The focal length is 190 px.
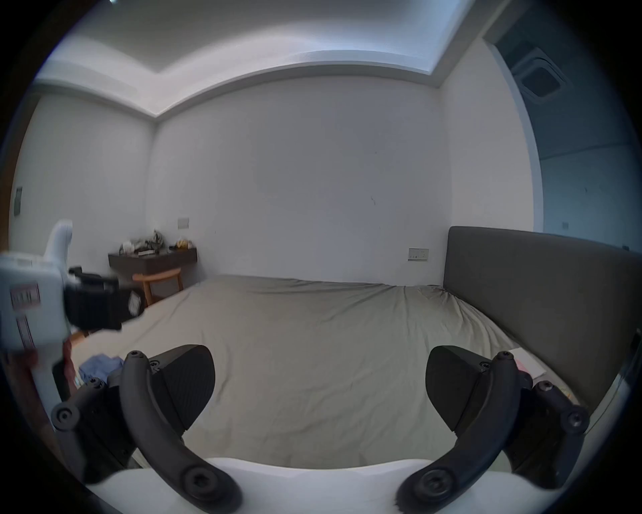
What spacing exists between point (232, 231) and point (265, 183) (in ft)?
1.661

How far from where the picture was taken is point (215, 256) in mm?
1595

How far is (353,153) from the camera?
4.315 feet

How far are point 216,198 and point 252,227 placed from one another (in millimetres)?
469

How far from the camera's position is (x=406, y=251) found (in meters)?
1.386

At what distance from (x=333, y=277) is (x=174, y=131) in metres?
2.452

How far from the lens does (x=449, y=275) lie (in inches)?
48.96

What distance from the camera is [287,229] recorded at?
1473 millimetres

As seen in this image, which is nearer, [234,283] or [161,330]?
[161,330]

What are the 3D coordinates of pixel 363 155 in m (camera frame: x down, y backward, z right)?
(-0.782, -1.309, 0.325)

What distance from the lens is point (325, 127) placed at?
130.2cm

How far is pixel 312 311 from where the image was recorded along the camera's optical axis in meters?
0.983

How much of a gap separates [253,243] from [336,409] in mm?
1382

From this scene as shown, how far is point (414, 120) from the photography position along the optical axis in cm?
119.0

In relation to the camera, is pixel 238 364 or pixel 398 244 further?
pixel 398 244

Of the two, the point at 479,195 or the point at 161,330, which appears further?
the point at 479,195

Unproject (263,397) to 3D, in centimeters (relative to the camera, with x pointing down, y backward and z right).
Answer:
(39.2, -42.1, -16.1)

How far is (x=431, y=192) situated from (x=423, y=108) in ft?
2.576

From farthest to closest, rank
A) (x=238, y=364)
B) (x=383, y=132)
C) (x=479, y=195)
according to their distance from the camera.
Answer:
1. (x=383, y=132)
2. (x=479, y=195)
3. (x=238, y=364)

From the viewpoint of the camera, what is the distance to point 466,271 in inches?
40.22

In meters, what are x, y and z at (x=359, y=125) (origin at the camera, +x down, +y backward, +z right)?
(-1.050, -1.267, 0.305)

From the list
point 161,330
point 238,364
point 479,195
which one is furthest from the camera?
point 479,195

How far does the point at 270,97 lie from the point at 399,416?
7.259ft
